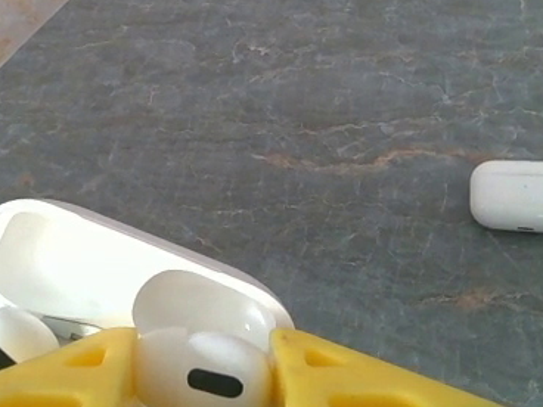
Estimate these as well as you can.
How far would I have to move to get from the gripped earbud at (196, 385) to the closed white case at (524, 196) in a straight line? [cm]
It comes to 31.4 cm.
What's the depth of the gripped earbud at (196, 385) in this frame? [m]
Approximately 0.085 m.
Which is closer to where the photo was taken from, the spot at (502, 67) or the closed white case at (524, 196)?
That would be the closed white case at (524, 196).
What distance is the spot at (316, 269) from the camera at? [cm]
About 38.8 cm.
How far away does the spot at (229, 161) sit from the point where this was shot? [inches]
I'd estimate 17.9 in.
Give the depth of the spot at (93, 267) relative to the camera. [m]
Approximately 0.101 m.
